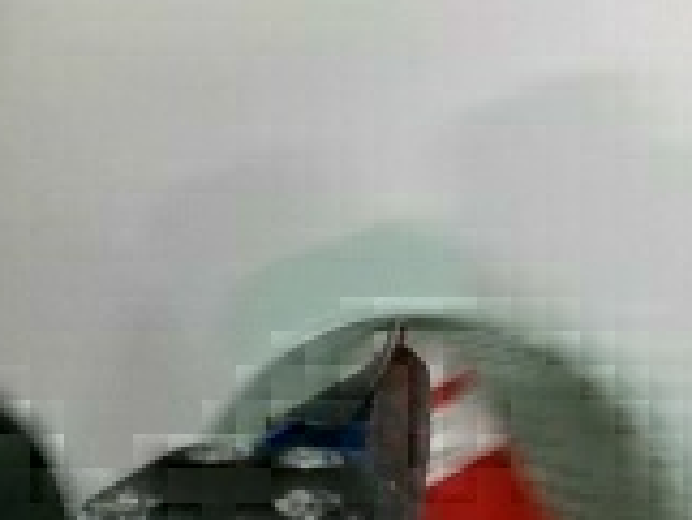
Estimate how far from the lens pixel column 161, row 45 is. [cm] about 39.7 centimetres
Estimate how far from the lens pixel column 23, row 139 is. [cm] about 39.3 centimetres
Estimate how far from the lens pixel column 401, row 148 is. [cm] about 40.1 centimetres
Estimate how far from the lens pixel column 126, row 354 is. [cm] about 40.3 centimetres
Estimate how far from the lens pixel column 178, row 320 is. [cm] about 40.5 centimetres
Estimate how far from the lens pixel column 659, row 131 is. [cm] about 38.8 centimetres
